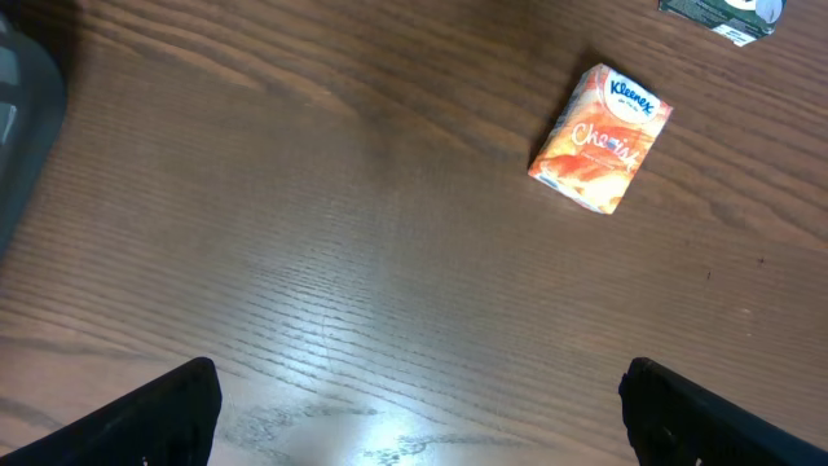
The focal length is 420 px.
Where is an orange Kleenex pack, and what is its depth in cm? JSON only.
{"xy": [613, 118], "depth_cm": 24.0}
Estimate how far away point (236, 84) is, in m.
0.252
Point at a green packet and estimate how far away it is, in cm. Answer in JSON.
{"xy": [743, 20], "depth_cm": 24.8}
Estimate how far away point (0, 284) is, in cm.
25.1
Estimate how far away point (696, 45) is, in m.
0.273
